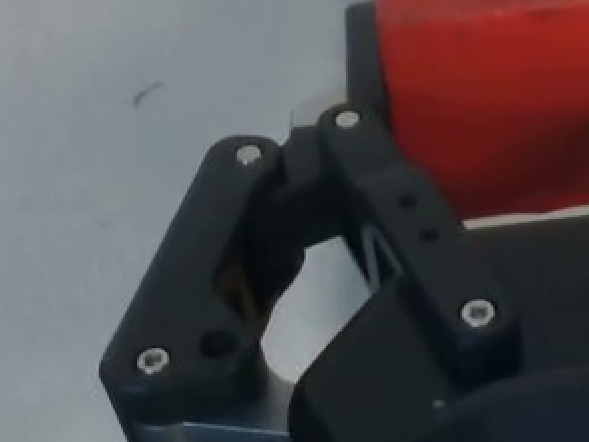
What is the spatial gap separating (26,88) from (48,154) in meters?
0.030

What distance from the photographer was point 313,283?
0.495m

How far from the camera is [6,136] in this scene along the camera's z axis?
45.6 centimetres

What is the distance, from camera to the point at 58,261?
0.498 m

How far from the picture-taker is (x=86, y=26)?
42.0 centimetres

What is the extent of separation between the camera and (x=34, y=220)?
1.584 feet

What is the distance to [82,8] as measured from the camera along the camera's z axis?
0.415 meters

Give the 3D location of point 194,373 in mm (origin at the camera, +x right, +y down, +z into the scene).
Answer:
(-12, 18, 148)

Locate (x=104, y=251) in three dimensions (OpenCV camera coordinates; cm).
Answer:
(-7.6, 1.2, 49.3)

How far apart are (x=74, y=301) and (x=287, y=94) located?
14.4 cm

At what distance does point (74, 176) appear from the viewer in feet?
1.529

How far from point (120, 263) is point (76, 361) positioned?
66 mm

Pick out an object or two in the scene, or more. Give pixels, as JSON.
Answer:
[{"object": "red cube", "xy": [518, 48]}]

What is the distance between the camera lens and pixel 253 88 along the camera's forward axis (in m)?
0.433
